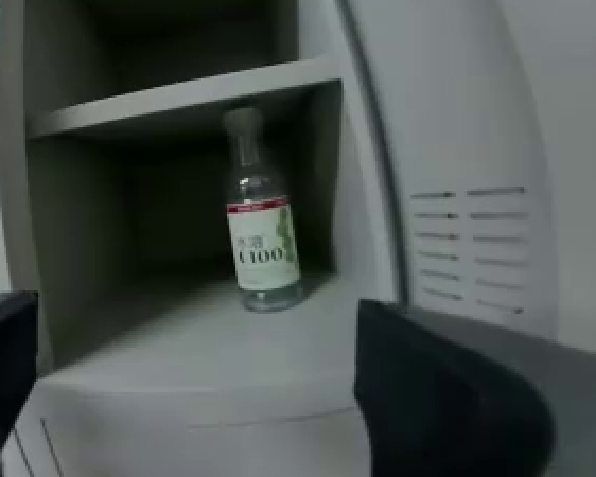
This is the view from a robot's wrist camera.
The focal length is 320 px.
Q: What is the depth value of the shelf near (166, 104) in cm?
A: 21.4
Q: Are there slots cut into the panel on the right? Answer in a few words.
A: Yes, there are.
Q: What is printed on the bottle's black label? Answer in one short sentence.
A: The label is not black but mostly white, and it reads C100 with some Chinese characters.
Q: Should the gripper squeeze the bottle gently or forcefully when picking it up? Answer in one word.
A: Gently
